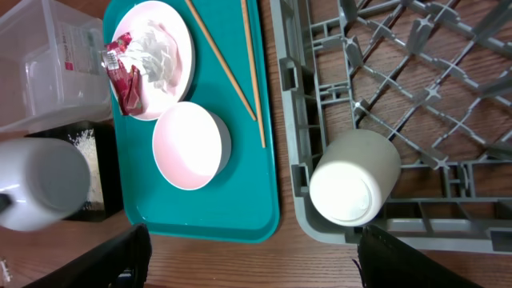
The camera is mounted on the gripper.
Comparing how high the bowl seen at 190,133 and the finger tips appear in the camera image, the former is higher.
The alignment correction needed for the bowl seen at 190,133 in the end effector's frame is 10 centimetres to the left and 8 centimetres down.
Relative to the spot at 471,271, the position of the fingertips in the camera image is higher.
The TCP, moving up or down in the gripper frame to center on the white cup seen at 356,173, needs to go 3 centimetres down.
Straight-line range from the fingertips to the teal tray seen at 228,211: 30 centimetres.
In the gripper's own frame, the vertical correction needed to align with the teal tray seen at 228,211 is 18 centimetres down.
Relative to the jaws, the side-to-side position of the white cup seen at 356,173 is 8 centimetres to the right.
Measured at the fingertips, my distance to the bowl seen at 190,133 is 31 centimetres.
